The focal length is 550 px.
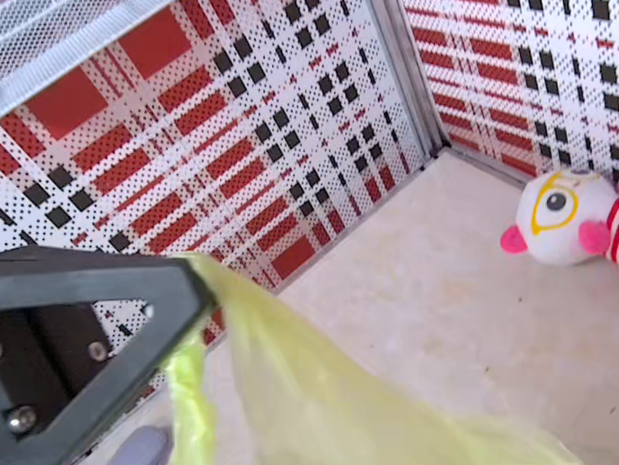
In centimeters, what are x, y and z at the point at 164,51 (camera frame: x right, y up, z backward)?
(-16.3, 19.5, -68.0)

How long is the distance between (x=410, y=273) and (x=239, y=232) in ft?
0.86

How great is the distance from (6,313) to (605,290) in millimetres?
563

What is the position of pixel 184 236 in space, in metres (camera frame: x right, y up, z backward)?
(-0.164, -0.006, -0.779)

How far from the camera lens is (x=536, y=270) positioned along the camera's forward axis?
0.62 metres

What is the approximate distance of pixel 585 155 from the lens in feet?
2.12

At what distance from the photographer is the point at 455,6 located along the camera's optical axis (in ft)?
2.19

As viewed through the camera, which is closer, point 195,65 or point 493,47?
point 493,47

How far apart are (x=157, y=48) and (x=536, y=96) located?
45.3 centimetres

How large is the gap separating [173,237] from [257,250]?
0.13 meters

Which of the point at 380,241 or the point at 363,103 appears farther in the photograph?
the point at 363,103

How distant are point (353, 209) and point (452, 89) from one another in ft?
0.78

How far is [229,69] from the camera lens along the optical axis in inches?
28.45

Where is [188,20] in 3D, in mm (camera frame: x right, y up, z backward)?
(-136, 230, -678)

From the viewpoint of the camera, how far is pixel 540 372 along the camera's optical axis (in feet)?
1.75

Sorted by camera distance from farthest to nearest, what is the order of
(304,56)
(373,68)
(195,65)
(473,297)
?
(373,68) > (304,56) > (195,65) > (473,297)

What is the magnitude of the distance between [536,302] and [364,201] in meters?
0.37

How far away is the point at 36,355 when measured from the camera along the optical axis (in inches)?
7.20

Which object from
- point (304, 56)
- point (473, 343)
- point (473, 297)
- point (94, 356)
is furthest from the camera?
point (304, 56)

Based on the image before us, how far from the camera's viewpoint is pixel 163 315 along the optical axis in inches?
6.59

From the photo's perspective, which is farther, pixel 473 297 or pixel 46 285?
pixel 473 297

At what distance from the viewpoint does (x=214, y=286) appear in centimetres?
17.1

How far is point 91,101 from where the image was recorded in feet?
2.18
